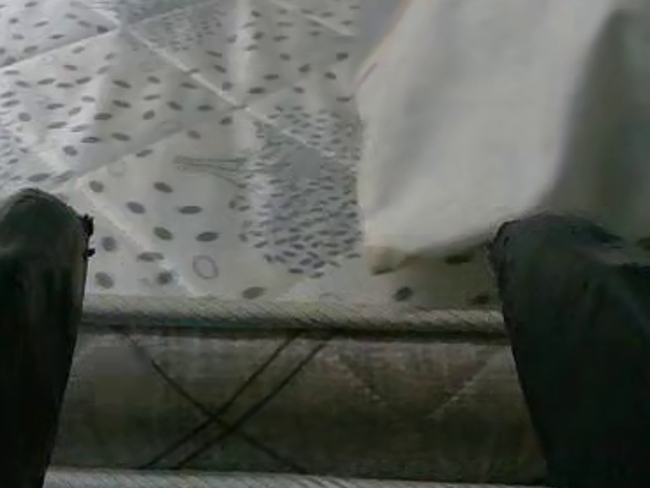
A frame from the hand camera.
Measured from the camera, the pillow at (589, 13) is 0.234 metres away.
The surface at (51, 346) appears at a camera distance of 0.082 metres.
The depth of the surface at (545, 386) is 0.092 metres.
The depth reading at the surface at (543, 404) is 0.093 metres.
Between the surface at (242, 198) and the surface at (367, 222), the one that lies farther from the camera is the surface at (242, 198).
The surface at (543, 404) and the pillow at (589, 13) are 0.178 metres apart.
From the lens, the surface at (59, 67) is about 0.363 metres away.
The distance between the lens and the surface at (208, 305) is 0.260 metres.
